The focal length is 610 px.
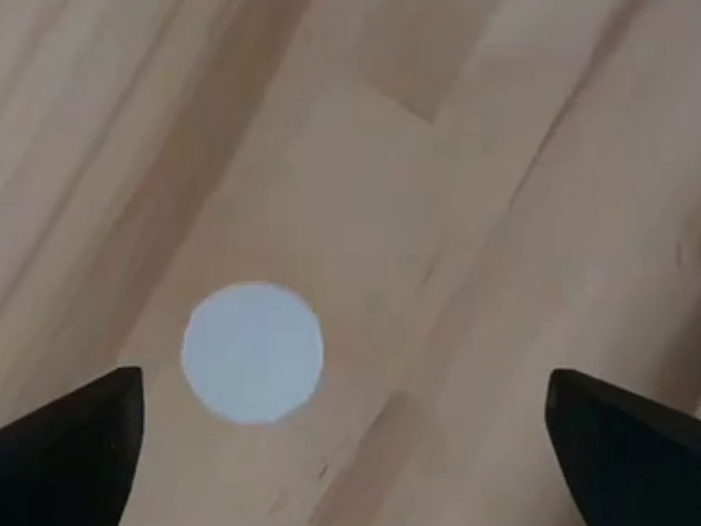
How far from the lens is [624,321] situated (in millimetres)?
282

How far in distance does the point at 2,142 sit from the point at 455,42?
19.4cm

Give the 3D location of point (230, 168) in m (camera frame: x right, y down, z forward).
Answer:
(-0.051, -0.039, 0.256)

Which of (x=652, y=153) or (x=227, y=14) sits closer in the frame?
(x=227, y=14)

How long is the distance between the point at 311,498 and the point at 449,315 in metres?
0.100

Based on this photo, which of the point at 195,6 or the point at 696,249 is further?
the point at 696,249

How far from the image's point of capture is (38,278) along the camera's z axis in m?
0.243

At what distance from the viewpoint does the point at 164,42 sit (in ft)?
0.826

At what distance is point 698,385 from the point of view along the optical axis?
0.287 meters

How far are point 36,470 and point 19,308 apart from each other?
20.3 cm

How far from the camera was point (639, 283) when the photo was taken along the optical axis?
28.3 cm

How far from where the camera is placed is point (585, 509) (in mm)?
97

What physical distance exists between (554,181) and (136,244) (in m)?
0.183

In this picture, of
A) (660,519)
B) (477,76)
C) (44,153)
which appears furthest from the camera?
(477,76)

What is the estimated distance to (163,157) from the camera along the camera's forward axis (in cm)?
25.1

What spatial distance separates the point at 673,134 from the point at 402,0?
0.135 meters

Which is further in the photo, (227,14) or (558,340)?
(558,340)

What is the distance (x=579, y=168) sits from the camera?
0.279m

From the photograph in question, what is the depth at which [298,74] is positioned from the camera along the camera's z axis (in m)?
0.260

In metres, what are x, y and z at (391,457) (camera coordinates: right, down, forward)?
(0.017, 0.085, 0.266)

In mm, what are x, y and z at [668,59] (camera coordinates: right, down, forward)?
(140, -90, 286)

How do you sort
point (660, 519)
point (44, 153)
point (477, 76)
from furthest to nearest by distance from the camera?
point (477, 76) → point (44, 153) → point (660, 519)

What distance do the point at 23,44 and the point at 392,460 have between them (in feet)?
0.768
